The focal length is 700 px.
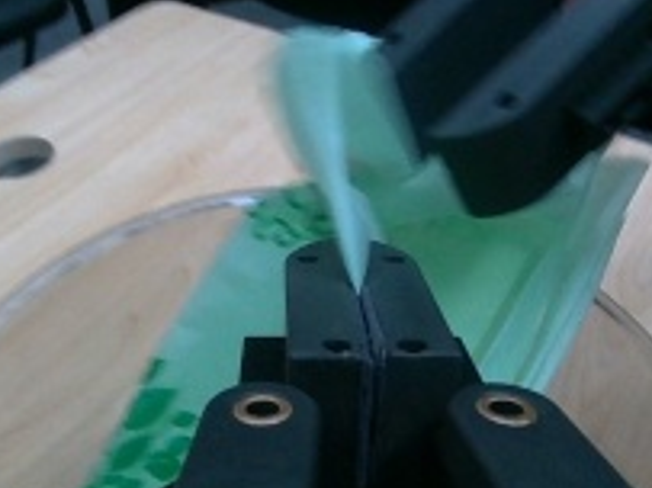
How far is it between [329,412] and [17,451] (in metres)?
0.115

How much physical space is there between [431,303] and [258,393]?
0.029 m

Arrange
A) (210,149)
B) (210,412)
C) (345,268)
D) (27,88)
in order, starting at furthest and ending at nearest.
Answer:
(27,88) > (210,149) > (345,268) > (210,412)

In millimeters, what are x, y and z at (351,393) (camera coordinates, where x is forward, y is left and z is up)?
(79, -3, -17)

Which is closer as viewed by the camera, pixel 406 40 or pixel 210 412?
pixel 210 412

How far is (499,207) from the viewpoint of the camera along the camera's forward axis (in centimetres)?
12.5

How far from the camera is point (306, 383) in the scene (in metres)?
0.079

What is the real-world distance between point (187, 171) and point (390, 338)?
39.9cm

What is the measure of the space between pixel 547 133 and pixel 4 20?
1.089m

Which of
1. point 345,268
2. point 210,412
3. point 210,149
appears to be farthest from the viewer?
point 210,149

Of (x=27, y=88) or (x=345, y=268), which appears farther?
(x=27, y=88)

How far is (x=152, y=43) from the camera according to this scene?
1.943 feet

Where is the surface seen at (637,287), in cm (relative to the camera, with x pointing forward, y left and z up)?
(39.8, -17.2, -2.5)

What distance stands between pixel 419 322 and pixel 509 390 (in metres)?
0.014

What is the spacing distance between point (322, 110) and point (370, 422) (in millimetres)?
58

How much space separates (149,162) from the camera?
1.544 feet

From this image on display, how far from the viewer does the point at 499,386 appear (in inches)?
3.05

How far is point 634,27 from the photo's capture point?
0.116 meters

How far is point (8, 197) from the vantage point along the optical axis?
0.437 metres

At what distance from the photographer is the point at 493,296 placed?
0.516 feet

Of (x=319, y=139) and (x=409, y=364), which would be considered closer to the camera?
(x=409, y=364)

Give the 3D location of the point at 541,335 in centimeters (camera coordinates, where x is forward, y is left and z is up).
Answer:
(15.5, -4.7, -2.0)

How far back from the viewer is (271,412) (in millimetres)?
73
